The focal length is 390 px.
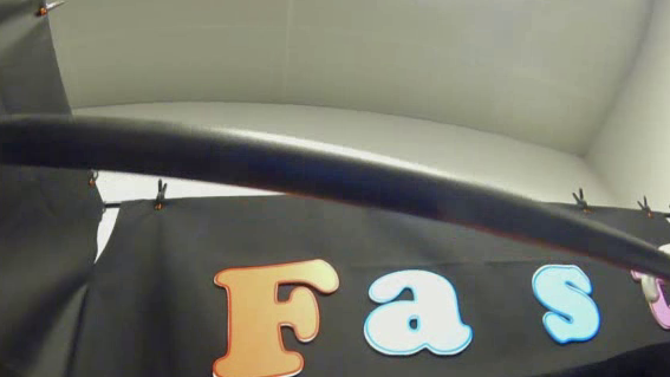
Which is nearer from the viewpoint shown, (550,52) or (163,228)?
(163,228)

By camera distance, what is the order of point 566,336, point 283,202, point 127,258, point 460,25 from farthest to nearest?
point 460,25, point 283,202, point 127,258, point 566,336

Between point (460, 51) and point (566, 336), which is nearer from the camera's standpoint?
point (566, 336)

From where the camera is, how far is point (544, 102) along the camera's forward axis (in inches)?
86.34

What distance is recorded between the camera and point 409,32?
5.977 ft

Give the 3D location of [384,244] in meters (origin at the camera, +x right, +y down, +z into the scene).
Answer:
(0.122, 0.149, 0.905)

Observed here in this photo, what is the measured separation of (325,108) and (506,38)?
46.19 inches

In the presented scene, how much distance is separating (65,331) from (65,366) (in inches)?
3.52

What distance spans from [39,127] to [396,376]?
0.72m

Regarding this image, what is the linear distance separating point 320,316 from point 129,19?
179.4cm

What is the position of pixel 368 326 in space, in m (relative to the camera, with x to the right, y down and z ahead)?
(0.073, 0.312, 0.713)

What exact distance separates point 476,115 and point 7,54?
236.1 cm

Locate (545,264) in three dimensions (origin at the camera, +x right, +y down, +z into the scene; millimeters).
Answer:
(505, 170, 785)

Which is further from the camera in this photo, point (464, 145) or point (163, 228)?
point (464, 145)

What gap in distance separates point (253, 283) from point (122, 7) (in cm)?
168.0

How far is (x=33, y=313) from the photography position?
510 mm

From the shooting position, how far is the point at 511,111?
88.99 inches

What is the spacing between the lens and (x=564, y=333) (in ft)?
2.12

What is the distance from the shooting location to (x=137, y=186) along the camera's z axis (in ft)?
3.48

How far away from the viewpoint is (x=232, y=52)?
1.80 metres

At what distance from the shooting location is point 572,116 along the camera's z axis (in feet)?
7.46

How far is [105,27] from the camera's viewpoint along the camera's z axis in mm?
1513

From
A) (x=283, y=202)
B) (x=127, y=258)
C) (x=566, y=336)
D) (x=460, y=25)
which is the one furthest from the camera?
(x=460, y=25)
